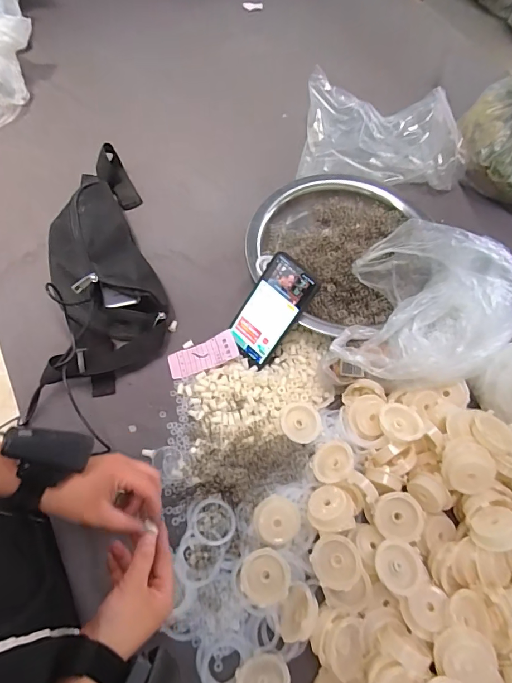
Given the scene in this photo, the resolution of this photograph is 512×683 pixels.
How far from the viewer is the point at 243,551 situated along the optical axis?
482 mm

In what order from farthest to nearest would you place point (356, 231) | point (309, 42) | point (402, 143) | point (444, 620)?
point (309, 42) → point (402, 143) → point (356, 231) → point (444, 620)

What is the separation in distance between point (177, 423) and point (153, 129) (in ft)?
2.860

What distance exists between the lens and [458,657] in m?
0.376

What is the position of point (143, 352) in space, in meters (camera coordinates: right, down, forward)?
(-0.162, 0.016, 0.590)

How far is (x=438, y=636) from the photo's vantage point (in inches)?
15.55

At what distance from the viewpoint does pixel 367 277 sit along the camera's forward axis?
0.605 meters

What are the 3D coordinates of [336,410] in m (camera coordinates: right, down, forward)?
(0.112, 0.096, 0.570)

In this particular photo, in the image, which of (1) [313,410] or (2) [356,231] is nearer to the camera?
(1) [313,410]

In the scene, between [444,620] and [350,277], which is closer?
[444,620]

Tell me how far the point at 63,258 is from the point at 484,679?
67.0 centimetres

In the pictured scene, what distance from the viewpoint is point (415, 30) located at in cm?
114.8

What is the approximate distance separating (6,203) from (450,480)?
5.814 feet

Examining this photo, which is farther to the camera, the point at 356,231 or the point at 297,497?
the point at 356,231

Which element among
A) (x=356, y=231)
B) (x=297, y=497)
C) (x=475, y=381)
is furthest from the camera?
(x=356, y=231)

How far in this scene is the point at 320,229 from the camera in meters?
0.709

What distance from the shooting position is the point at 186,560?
1.586ft

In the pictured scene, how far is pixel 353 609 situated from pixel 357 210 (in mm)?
566

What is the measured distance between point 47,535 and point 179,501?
0.543 feet

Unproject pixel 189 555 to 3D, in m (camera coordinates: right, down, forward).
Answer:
(-0.079, 0.255, 0.488)

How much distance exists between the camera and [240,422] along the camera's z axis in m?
0.553

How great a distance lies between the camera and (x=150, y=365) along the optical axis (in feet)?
1.960

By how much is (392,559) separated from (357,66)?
4.169 ft
